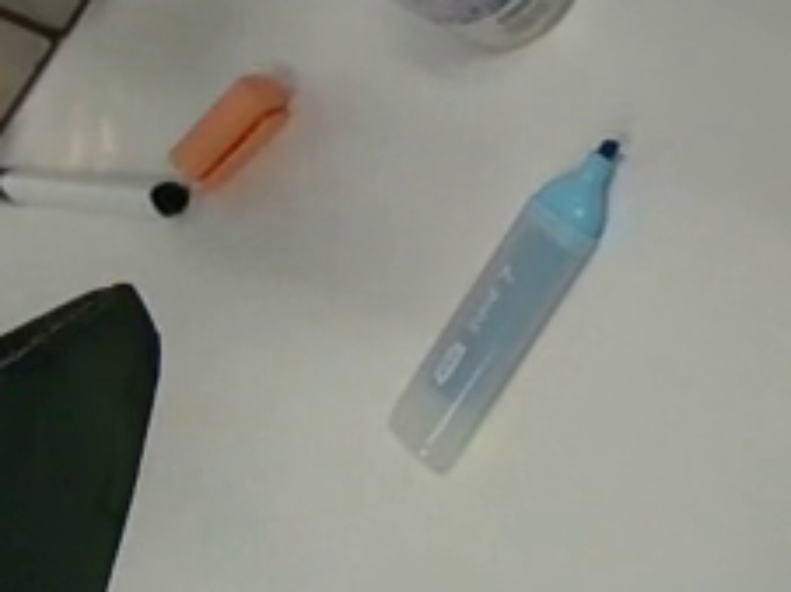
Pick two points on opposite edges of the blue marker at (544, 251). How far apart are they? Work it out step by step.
Actual size ≈ 10.3 cm
Opposite edges: (413, 451), (615, 143)
Size in pixels = sqrt((615 - 413)^2 + (451 - 143)^2) = 368 px
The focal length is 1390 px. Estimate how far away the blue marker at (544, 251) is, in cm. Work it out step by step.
Distance from the camera = focal length * actual size / size in pixels = 1390 * 10.3 / 368 = 38.9 cm
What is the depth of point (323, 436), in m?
0.41
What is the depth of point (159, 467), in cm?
44.7
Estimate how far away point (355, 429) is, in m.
0.41
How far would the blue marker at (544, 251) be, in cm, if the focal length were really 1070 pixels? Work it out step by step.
Distance from the camera = focal length * actual size / size in pixels = 1070 * 10.3 / 368 = 29.9 cm
